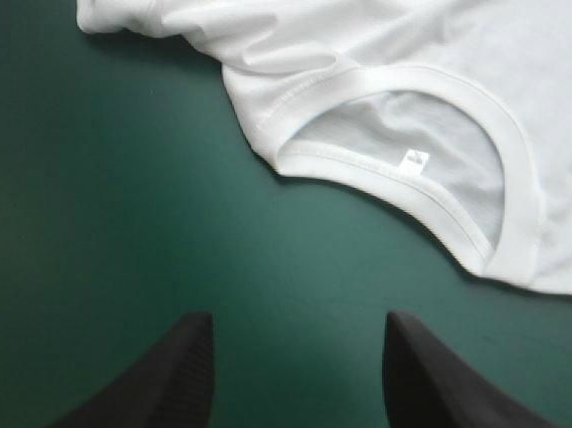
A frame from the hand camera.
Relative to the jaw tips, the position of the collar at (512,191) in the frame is higher.
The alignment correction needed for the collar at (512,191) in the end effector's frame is 14 cm right and 3 cm down.
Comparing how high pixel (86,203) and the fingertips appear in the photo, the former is higher.
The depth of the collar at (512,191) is 32 cm.
